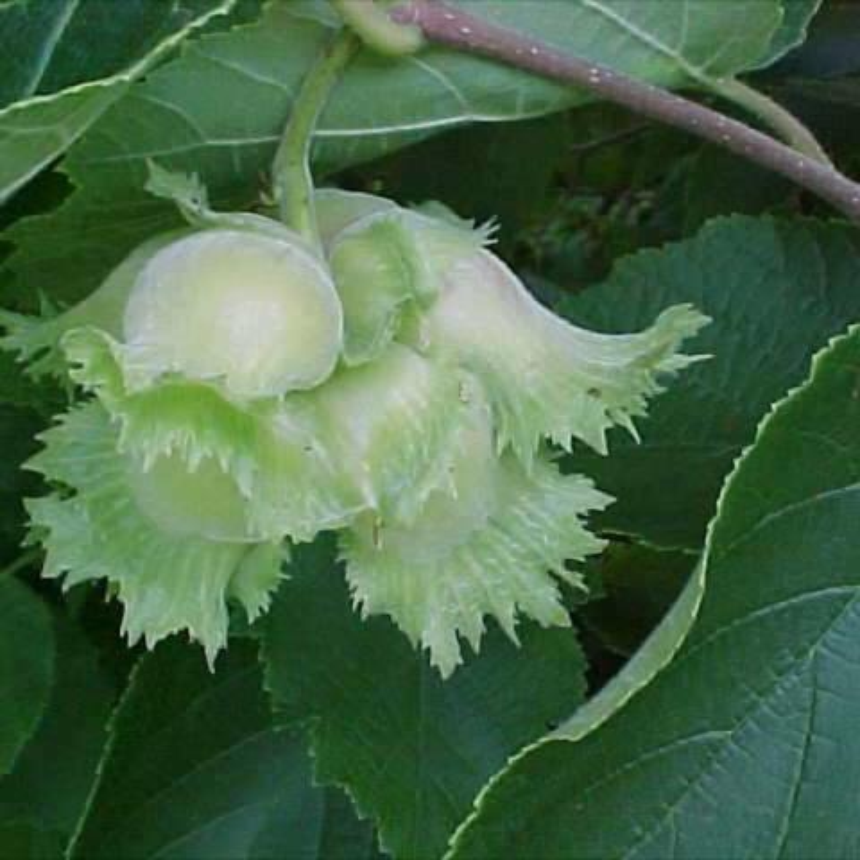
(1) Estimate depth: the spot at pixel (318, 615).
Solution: The spot at pixel (318, 615) is at a depth of 30.3 centimeters.
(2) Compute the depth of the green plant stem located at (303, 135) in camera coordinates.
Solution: The z-distance from the camera to the green plant stem located at (303, 135) is 26.3 centimeters.
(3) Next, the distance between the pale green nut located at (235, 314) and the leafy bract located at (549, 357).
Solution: Straight-line distance, the pale green nut located at (235, 314) to the leafy bract located at (549, 357): 2.7 centimeters.
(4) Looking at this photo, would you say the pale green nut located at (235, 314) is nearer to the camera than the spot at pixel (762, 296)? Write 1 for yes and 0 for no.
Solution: 1
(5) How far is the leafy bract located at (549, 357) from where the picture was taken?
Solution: In camera coordinates, the leafy bract located at (549, 357) has a depth of 25.5 centimeters.
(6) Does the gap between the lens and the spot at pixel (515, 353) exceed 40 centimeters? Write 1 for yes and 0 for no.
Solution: 0
